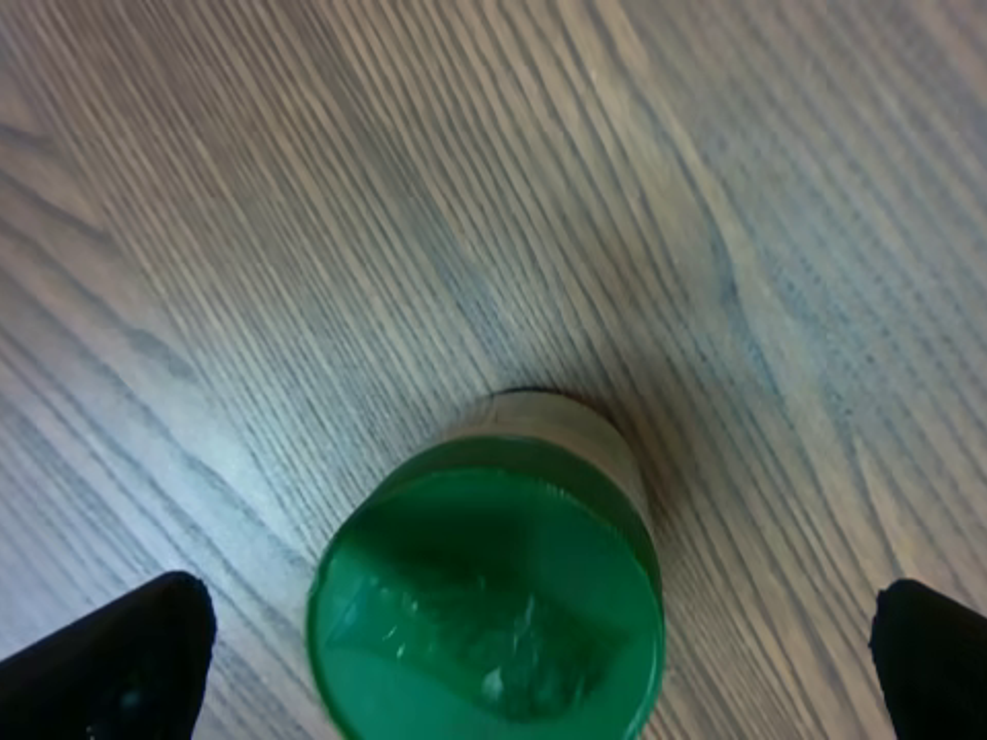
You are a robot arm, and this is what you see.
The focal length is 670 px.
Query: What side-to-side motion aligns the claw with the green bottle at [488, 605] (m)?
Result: left: 0.012
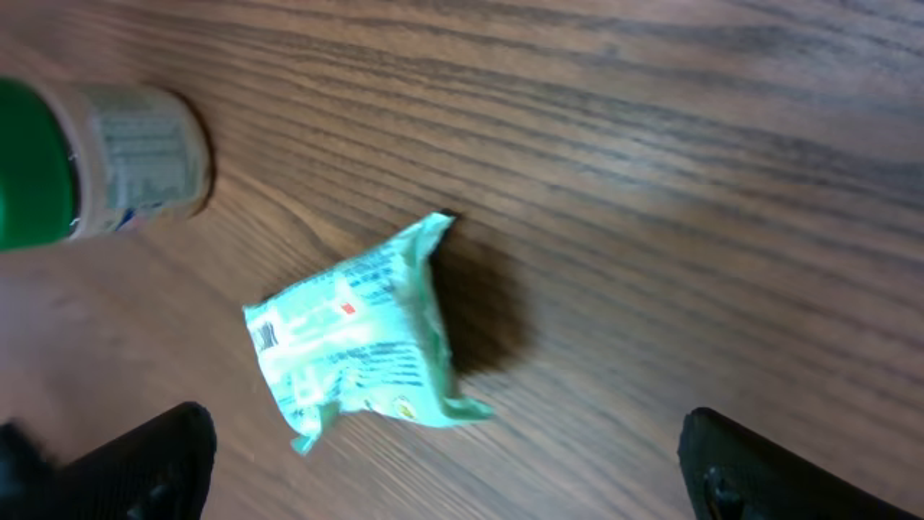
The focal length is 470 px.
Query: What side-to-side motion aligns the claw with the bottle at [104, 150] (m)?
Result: left: 0.142
